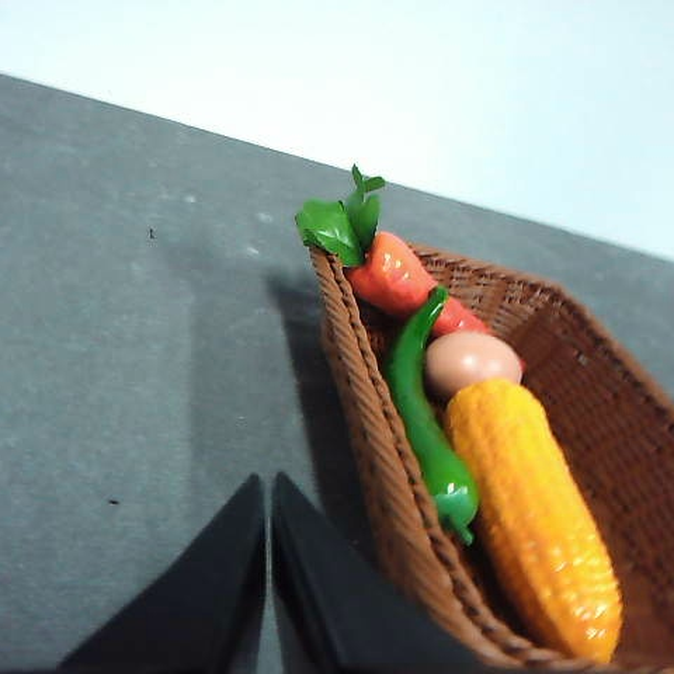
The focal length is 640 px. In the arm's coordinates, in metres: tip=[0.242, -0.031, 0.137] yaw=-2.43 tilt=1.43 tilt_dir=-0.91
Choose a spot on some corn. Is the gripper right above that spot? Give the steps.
Corn: at (538, 518)
Spot straight below the gripper: below the image
Offset right in the image ≈ 0.133 m
Offset up in the image ≈ 0.097 m
Image right, in the arm's axes = (cos(yaw), sin(yaw)) = (cos(-2.43), sin(-2.43)) = (-0.757, -0.653)
Image up, in the arm's axes = (-sin(yaw), cos(yaw)) = (0.653, -0.757)
Move = offset right * image right + offset up * image up = 0.133 * (-0.757, -0.653) + 0.097 * (0.653, -0.757) = (-0.037, -0.160) m
Goal = tip + move = (0.242, -0.031) + (-0.037, -0.160) = (0.205, -0.191) m
Length of the move = sqrt((-0.037)^2 + (-0.160)^2) = 0.164 m
Lined up (within 0.02 m)? 0.164 >= 0.02, so no
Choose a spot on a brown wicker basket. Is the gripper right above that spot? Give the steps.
Brown wicker basket: at (371, 421)
Spot straight below the gripper: below the image
Offset right in the image ≈ 0.059 m
Offset up in the image ≈ 0.116 m
Image right, in the arm's axes = (cos(yaw), sin(yaw)) = (cos(-2.43), sin(-2.43)) = (-0.757, -0.653)
Image up, in the arm's axes = (-sin(yaw), cos(yaw)) = (0.653, -0.757)
Move = offset right * image right + offset up * image up = 0.059 * (-0.757, -0.653) + 0.116 * (0.653, -0.757) = (0.031, -0.126) m
Goal = tip + move = (0.242, -0.031) + (0.031, -0.126) = (0.273, -0.157) m
Length of the move = sqrt(0.031^2 + (-0.126)^2) = 0.130 m
Lined up (within 0.02 m)? 0.130 >= 0.02, so no
